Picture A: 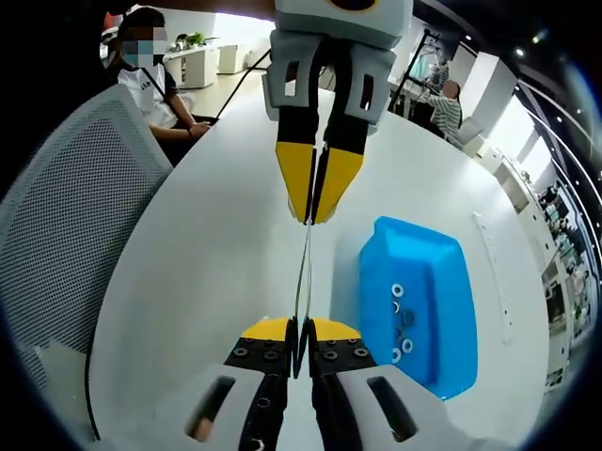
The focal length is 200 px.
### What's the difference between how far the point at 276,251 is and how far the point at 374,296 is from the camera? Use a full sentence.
Along the depth axis, the point at 276,251 lies beyond the point at 374,296 by 41 mm.

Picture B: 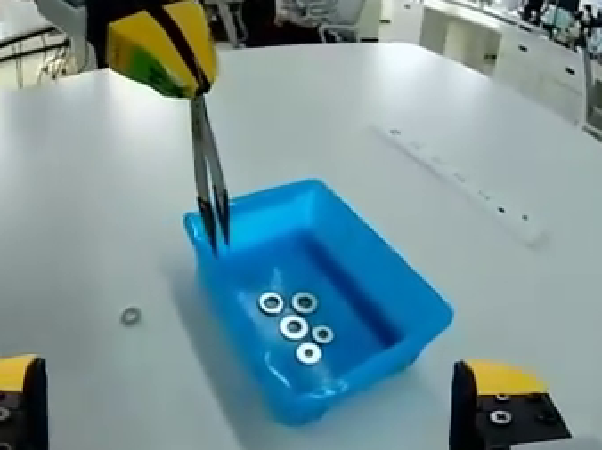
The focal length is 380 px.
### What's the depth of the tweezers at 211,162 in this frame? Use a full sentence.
From the viewpoint of this photo, the tweezers at 211,162 are 179 mm away.

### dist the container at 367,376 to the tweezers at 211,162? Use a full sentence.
The estimated distance from the tweezers at 211,162 to the container at 367,376 is 138 mm.

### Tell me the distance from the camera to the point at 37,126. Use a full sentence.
The image puts the point at 37,126 at a depth of 456 mm.

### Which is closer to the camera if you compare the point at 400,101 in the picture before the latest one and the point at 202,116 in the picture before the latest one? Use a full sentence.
Of the point at 202,116 in the picture before the latest one and the point at 400,101 in the picture before the latest one, the one nearer the lens is the point at 202,116 in the picture before the latest one.

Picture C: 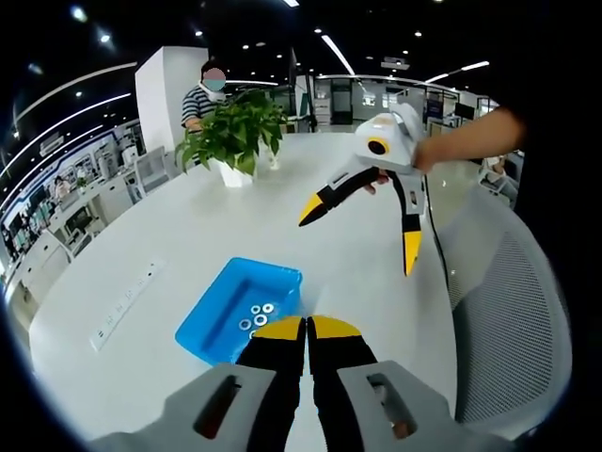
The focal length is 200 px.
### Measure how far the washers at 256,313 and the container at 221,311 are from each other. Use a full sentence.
Taking depth into account, the washers at 256,313 and the container at 221,311 are 56 mm apart.

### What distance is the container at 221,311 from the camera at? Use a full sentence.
The range from the camera to the container at 221,311 is 268 mm.

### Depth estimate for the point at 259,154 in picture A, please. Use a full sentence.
The range from the camera to the point at 259,154 in picture A is 273 mm.

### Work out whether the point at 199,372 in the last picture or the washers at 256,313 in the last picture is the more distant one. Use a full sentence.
Out of the point at 199,372 in the last picture and the washers at 256,313 in the last picture, the one further from the camera is the washers at 256,313 in the last picture.

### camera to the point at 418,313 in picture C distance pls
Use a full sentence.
Along the camera's viewing axis, the point at 418,313 in picture C is 246 mm out.

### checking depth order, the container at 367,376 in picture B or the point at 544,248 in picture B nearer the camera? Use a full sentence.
Of the two, the container at 367,376 in picture B and the point at 544,248 in picture B, the one nearest the camera is the container at 367,376 in picture B.

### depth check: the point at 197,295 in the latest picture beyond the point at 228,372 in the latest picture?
yes

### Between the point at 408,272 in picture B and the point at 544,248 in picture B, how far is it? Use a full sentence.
The direct distance between the point at 544,248 in picture B and the point at 408,272 in picture B works out to 235 mm.

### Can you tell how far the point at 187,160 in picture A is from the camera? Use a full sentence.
The camera sees the point at 187,160 in picture A at a depth of 241 mm.

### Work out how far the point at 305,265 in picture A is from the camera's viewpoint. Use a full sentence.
Measured from the camera, the point at 305,265 in picture A is 188 mm away.

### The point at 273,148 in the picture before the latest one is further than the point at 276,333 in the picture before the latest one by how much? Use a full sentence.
The additional distance from the camera to the point at 273,148 in the picture before the latest one, beyond the point at 276,333 in the picture before the latest one, is 203 mm.

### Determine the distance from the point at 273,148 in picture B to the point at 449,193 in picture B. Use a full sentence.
The actual distance between the point at 273,148 in picture B and the point at 449,193 in picture B is close to 223 mm.

